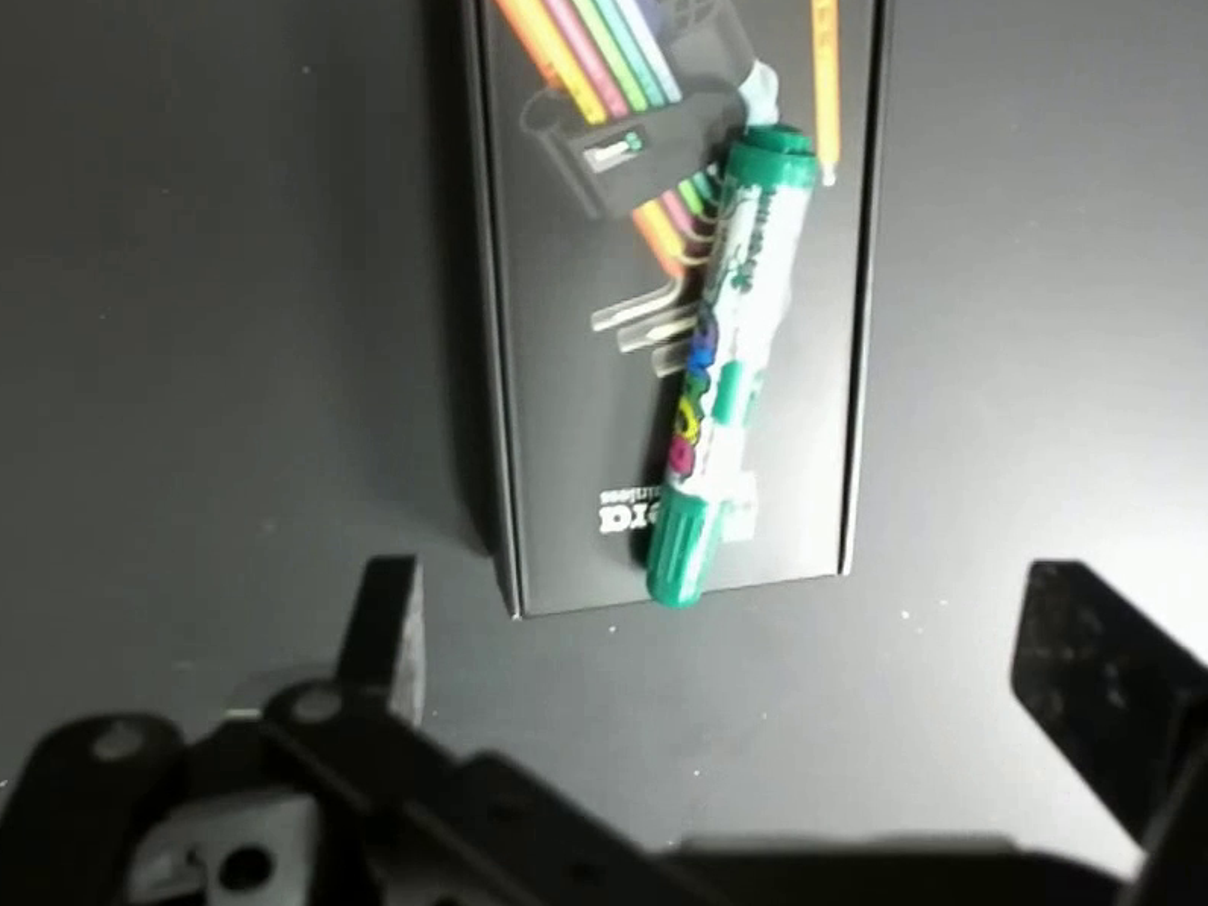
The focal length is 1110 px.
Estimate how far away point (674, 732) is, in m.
0.361
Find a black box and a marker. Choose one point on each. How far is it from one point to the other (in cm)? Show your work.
Black box: pixel (629, 67), depth ≈ 24.5 cm
Marker: pixel (771, 158), depth ≈ 24.1 cm
Difference in the image plane ≈ 3.7 cm
Depth difference = 24.5 - 24.1 = 0.4 cm
Straight-line distance = √(difference in the image plane² + depth difference²) = √(3.7² + 0.4²) = 3.7 cm
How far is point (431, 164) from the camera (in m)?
0.281
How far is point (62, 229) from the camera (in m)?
0.276
